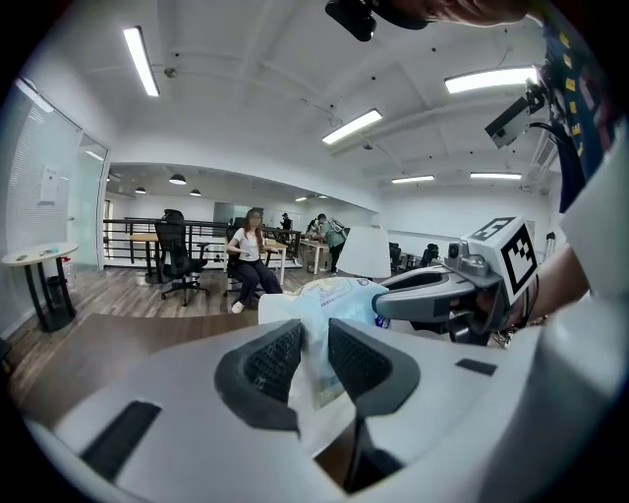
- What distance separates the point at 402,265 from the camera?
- 4.53 meters
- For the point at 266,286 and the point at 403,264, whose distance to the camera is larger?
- the point at 403,264
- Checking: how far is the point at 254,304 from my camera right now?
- 1.81 meters
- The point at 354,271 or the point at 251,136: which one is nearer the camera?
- the point at 354,271
